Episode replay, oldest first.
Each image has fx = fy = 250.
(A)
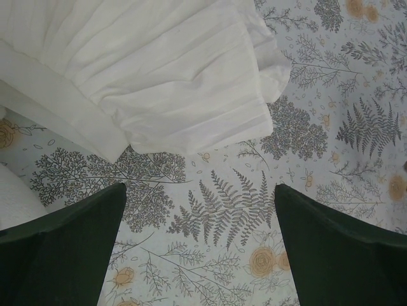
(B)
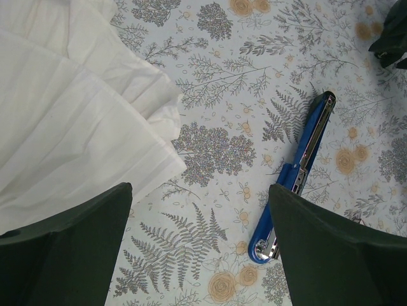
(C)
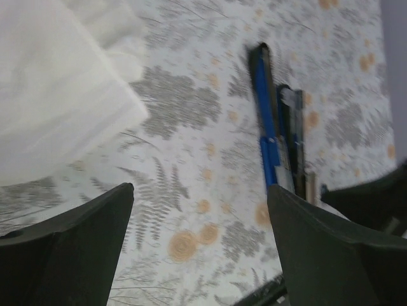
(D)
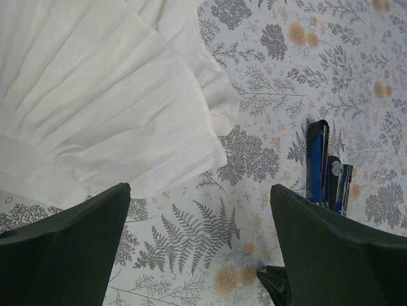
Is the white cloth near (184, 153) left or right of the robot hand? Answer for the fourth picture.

left

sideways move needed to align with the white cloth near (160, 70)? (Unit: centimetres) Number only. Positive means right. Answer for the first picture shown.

-4.2

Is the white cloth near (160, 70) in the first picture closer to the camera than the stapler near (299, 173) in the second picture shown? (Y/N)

Y

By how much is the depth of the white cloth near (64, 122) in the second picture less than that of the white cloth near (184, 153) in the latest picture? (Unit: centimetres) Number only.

4.2

